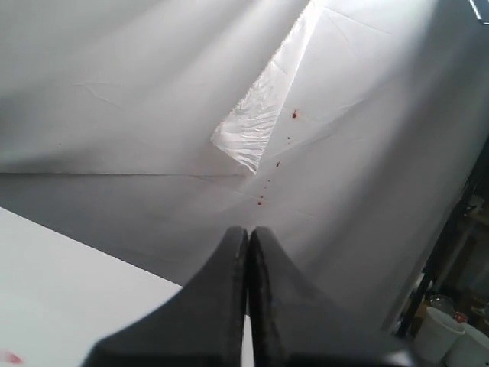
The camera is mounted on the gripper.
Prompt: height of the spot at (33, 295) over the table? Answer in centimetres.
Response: 0.0 cm

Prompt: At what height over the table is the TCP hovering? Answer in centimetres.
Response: 32.1 cm

